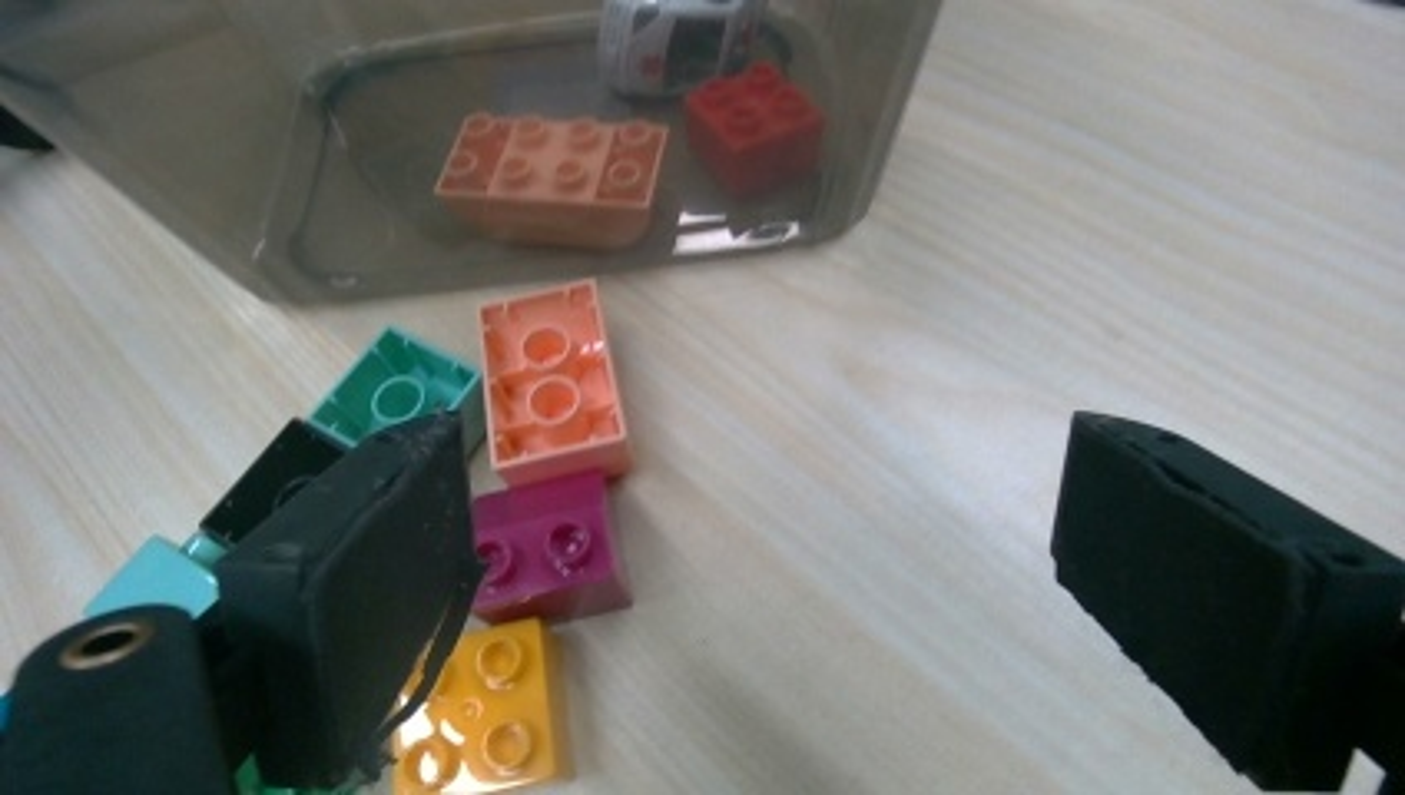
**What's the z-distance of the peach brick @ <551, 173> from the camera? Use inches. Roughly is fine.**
Roughly 8 in from the viewpoint.

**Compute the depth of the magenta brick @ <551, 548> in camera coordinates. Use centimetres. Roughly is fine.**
The magenta brick @ <551, 548> sits about 15 cm away.

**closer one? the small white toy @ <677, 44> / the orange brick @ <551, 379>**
That's the orange brick.

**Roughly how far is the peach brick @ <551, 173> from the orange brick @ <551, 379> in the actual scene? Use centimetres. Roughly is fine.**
~7 cm

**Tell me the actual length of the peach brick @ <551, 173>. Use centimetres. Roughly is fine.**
6 cm end to end.

